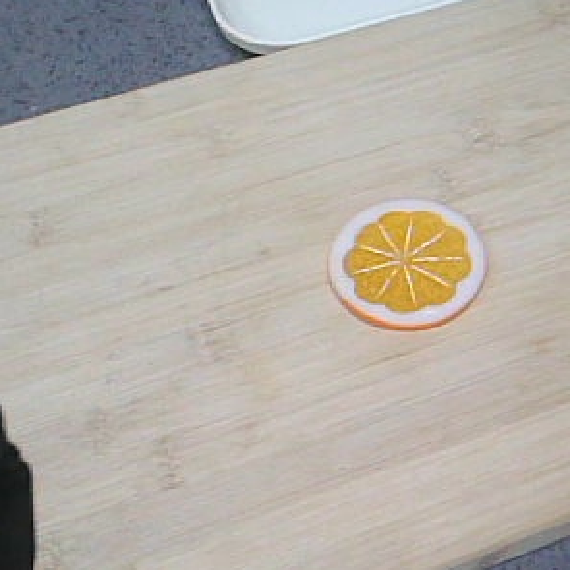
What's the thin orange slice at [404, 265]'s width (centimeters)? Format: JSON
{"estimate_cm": 5.6}
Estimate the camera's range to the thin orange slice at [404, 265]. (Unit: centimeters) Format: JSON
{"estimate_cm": 34.4}
